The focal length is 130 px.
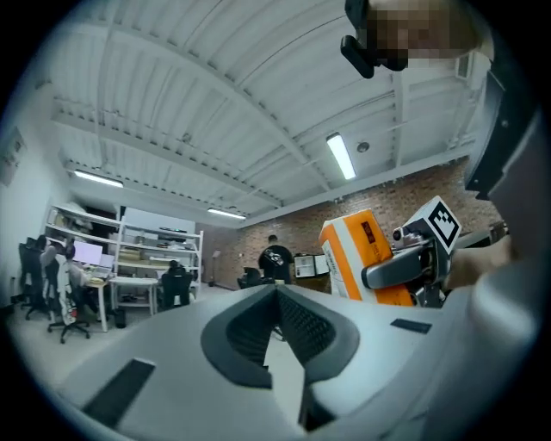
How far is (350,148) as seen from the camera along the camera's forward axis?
3421 millimetres

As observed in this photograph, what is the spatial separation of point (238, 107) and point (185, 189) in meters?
4.331

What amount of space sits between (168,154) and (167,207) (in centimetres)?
404.9

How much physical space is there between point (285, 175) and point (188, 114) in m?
3.427

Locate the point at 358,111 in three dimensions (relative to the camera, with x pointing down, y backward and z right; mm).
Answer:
(-2418, -2256, 1848)

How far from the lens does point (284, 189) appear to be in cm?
560.5

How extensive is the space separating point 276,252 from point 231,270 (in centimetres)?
604.3

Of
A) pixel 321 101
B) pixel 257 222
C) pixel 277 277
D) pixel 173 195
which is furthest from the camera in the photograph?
pixel 257 222

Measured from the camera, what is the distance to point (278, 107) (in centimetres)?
225.9

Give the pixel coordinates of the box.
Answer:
[361, 258]

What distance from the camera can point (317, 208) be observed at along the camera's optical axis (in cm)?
555.5

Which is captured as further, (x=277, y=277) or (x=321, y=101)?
(x=277, y=277)

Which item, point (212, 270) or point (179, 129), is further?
point (212, 270)

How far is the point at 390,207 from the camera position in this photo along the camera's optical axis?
12.114 feet

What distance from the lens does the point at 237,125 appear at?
8.447 ft

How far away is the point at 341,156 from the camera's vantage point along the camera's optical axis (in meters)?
2.736

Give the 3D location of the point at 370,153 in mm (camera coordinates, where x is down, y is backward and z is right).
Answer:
(-2062, -3575, 3056)

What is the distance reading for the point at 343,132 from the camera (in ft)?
9.418
